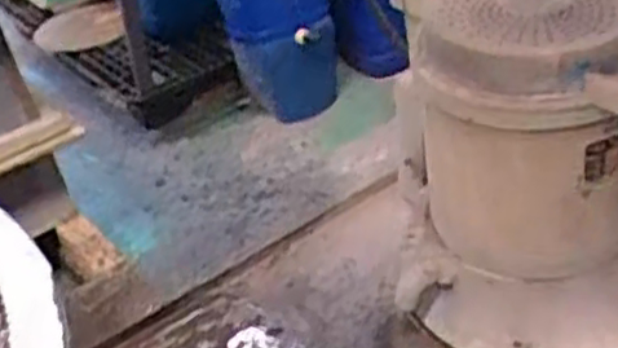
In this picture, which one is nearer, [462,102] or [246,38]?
[462,102]

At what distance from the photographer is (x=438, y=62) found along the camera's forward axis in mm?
1471

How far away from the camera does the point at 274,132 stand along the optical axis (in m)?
2.734

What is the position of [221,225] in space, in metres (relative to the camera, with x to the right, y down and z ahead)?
(-0.209, 0.125, 2.187)

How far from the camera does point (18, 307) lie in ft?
2.772

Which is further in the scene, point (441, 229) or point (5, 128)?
point (5, 128)

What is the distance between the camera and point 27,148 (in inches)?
84.18

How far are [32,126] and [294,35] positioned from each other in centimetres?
82.2

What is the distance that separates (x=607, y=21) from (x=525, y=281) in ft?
1.691

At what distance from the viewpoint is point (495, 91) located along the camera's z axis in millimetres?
1480

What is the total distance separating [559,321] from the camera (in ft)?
5.699

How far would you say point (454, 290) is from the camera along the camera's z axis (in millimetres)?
1808

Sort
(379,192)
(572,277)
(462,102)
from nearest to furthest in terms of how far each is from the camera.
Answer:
1. (462,102)
2. (572,277)
3. (379,192)

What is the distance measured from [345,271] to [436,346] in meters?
0.334

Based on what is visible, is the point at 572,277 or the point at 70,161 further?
the point at 70,161

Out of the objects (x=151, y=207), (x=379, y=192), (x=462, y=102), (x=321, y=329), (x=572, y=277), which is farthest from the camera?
(x=151, y=207)

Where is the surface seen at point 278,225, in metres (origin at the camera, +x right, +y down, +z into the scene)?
(-0.074, 0.128, 2.234)

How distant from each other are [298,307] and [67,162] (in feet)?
3.213

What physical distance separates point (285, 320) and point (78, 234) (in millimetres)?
646

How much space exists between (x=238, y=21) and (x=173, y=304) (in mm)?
991

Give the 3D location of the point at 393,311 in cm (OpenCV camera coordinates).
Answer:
(18.1, 29.3, 190.7)

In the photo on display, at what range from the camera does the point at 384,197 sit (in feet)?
7.417

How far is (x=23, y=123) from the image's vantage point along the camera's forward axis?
2.103m
